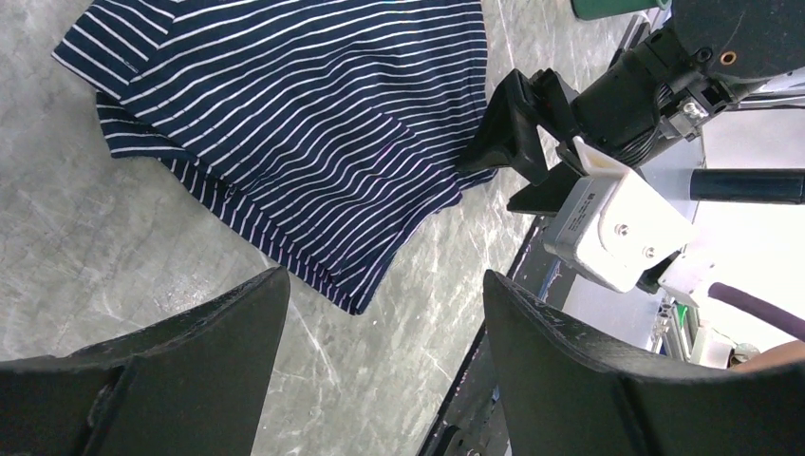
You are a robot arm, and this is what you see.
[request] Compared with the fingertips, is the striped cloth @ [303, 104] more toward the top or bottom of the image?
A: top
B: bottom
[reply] A: top
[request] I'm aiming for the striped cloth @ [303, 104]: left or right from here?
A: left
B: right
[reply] A: left
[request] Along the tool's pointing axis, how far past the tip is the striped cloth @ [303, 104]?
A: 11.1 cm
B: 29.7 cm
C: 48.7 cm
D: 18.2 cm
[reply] A: 11.1 cm
